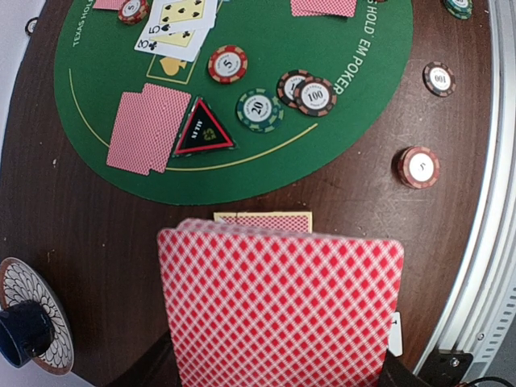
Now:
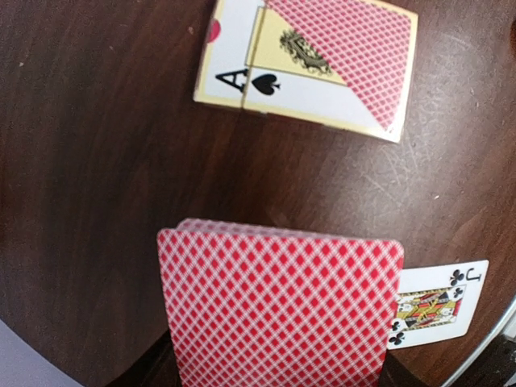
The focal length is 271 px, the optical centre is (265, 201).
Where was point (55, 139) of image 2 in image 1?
[143, 288]
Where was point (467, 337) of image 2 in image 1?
[405, 355]
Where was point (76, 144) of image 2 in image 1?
[158, 291]
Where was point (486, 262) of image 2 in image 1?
[398, 313]
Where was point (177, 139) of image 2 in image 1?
hidden
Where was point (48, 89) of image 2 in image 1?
[130, 262]
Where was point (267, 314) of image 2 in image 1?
moved
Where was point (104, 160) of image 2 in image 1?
hidden
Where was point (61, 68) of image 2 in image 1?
[135, 251]
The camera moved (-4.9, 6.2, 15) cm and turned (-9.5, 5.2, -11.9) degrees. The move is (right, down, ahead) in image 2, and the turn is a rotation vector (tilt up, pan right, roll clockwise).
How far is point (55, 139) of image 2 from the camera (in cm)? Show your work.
In image 1: (143, 288)
Lens distortion: too large to triangulate
Depth ≈ 13.5 cm
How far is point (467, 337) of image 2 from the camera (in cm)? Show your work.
In image 1: (405, 355)
Lens distortion: too large to triangulate
Depth ≈ 14.9 cm
